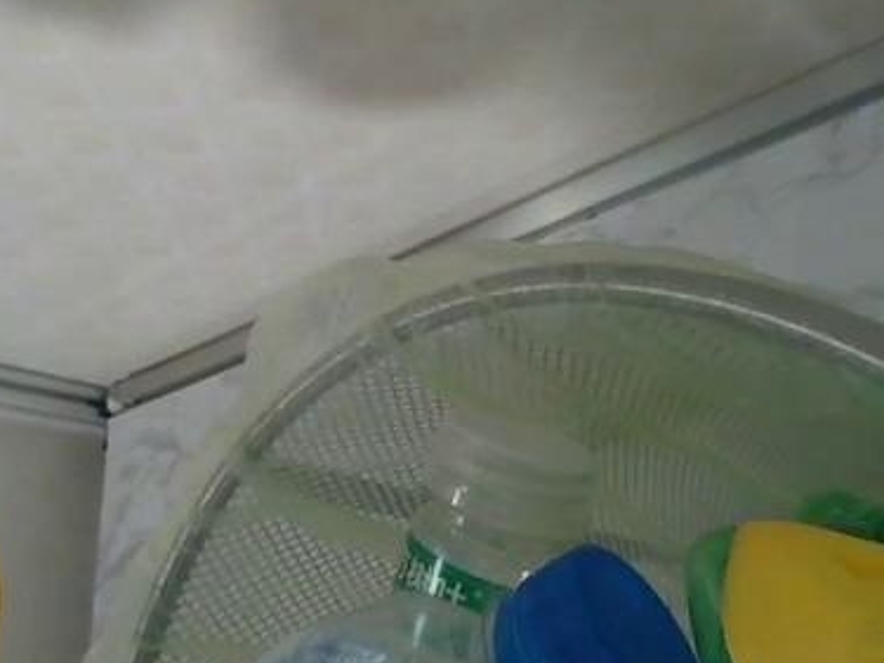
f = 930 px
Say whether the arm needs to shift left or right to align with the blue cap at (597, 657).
Right
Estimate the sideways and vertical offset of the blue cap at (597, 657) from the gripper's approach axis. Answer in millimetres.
Right: 34 mm, down: 43 mm
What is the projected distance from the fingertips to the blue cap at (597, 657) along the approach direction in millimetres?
25 mm
